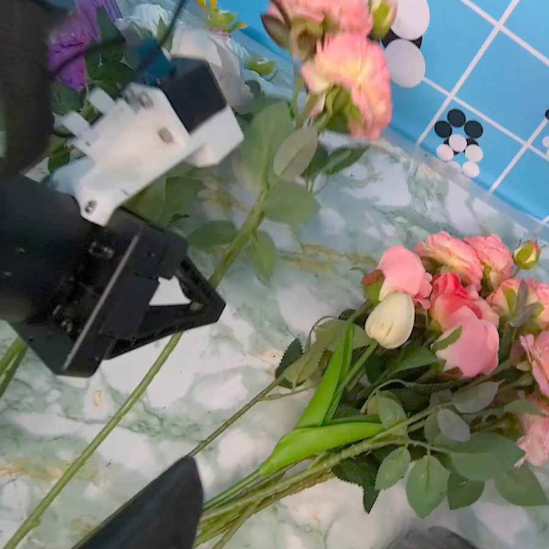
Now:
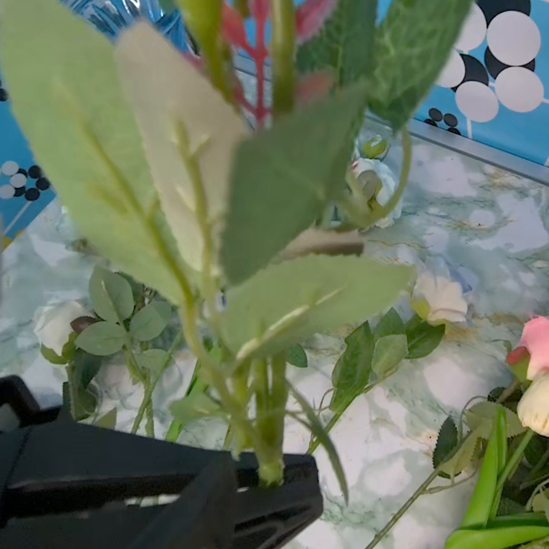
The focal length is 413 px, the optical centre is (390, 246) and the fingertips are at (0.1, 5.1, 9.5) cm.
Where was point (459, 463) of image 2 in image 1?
[303, 371]
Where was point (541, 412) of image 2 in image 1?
[386, 322]
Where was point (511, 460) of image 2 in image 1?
[353, 369]
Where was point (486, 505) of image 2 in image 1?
[324, 407]
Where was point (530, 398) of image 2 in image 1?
[379, 311]
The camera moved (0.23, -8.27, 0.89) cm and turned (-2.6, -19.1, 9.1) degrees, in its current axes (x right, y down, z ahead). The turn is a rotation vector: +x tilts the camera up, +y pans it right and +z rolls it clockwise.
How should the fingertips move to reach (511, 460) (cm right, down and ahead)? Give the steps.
In image 1: (353, 369)
Lens distortion: small
With the camera's turn undone = (353, 369) rotated by (2.6, 19.1, -9.1) degrees = (511, 346)
Disparity in y = 346 - 460 = -114 px
Pixels from centre = 346 - 246 = 100 px
Depth = (focal length * move down - pixels from centre * move ahead) / disparity = (413 * (-8.27) - 100 * 0.89) / (-114) = (-3415.51 - 89) / (-114) = -3504.51 / (-114) = 30.7 cm
Right of the camera ≈ 9.1 cm
Down from the camera ≈ 15.0 cm
From the fingertips = (right, down, depth) - fingertips = (9.1, 15.0, 30.7) - (0.1, 5.1, 9.5) = (9.0, 9.9, 21.2) cm
Would closing now pinch that exact spot? no
